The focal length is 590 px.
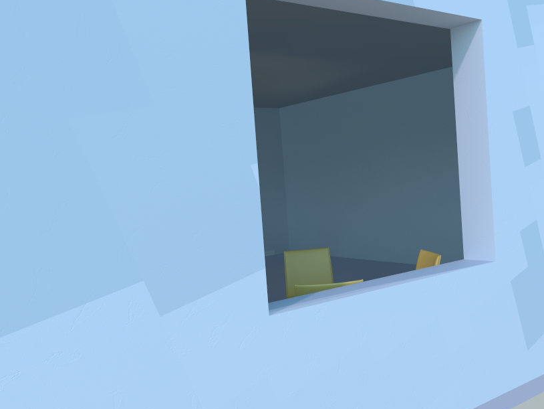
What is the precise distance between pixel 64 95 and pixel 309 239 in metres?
8.17

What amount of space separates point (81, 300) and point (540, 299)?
2624mm

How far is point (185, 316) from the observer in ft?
6.63

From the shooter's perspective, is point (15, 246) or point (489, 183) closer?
point (15, 246)

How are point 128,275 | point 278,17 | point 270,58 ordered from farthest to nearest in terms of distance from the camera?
point 270,58, point 278,17, point 128,275

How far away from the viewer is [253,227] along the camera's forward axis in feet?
7.18

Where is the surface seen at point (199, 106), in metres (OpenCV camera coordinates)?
(-0.25, -0.34, 2.06)

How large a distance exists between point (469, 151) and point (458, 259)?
434 centimetres

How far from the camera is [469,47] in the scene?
311cm

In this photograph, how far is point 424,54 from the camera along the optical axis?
6447 mm

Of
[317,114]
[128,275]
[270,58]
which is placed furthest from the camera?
[317,114]

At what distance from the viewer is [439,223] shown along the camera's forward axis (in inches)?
292

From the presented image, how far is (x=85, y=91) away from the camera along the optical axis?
1.84 meters

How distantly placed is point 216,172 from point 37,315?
74cm

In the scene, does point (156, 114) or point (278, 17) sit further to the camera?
point (278, 17)

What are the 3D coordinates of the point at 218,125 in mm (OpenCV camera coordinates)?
(-189, -279, 2106)

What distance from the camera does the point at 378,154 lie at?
8.26m

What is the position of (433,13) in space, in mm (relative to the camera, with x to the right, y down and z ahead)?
(789, -932, 2872)

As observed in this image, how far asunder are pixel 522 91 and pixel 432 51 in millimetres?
3252

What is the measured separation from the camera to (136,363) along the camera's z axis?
192 cm

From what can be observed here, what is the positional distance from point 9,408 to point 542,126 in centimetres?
303

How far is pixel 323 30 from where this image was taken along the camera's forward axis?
5143mm

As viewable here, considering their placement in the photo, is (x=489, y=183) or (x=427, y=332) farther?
(x=489, y=183)
